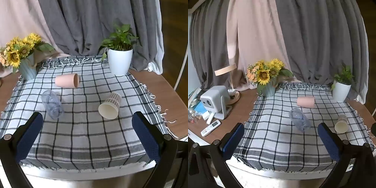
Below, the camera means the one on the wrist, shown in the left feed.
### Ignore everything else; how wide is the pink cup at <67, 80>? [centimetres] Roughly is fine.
7

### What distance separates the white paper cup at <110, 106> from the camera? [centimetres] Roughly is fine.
38

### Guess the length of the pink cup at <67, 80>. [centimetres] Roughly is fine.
12

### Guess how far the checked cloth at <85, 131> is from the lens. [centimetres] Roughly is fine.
37

